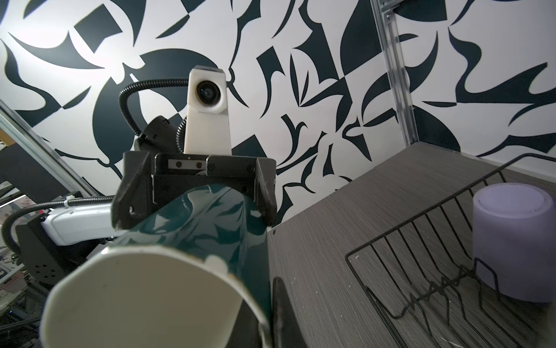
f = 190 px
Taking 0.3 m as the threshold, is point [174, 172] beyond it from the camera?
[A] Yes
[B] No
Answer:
B
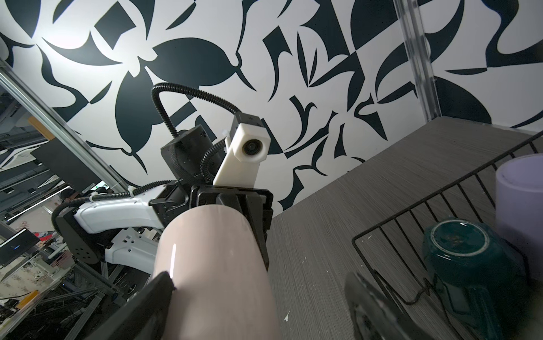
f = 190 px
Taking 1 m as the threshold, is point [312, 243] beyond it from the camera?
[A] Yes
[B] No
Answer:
B
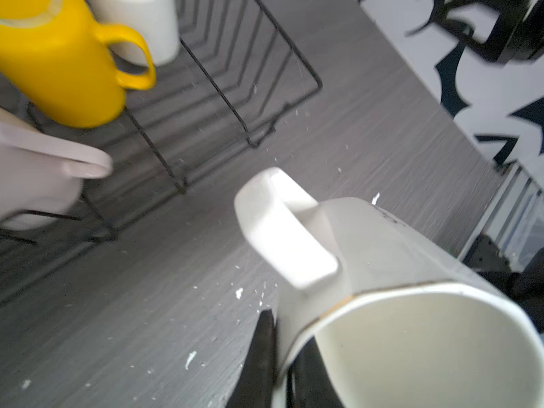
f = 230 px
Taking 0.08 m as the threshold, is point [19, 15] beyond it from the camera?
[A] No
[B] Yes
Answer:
B
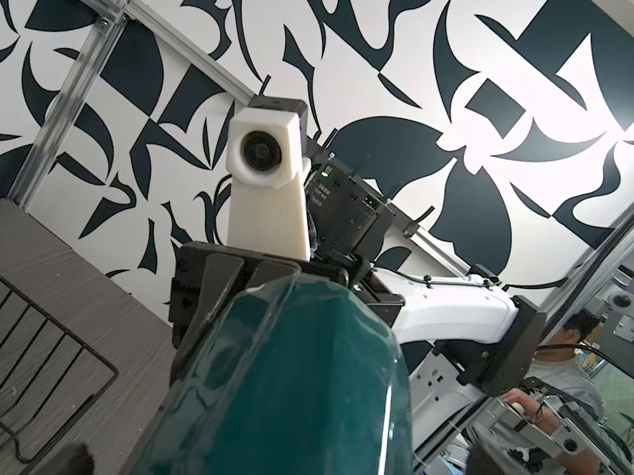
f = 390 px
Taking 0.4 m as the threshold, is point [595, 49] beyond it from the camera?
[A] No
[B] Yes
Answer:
B
